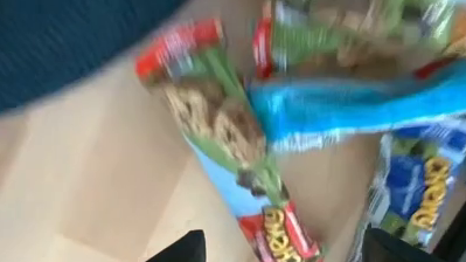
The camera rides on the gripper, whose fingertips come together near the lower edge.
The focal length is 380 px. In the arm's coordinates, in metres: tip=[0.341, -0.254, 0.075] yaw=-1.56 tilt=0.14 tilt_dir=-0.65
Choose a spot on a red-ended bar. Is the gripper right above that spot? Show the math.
Red-ended bar: pixel (237, 152)
Where the gripper would land: (269, 193)
Error right in the image ≈ -0.014 m
Error up in the image ≈ 0.018 m
Image right, in the arm's axes = (cos(yaw), sin(yaw)) = (cos(-1.56), sin(-1.56)) = (0.011, -1.000)
Image up, in the arm's axes = (-sin(yaw), cos(yaw)) = (1.000, 0.011)
Move = error right × image right + error up × image up = -0.014 × (0.011, -1.000) + 0.018 × (1.000, 0.011) = (0.018, 0.014) m
Target = tip + move = (0.341, -0.254) + (0.018, 0.014) = (0.359, -0.240) m
Distance to move = √(0.018² + 0.014²) = 0.023 m
Lined up (within 0.02 m)? 0.023 ≥ 0.02, so no
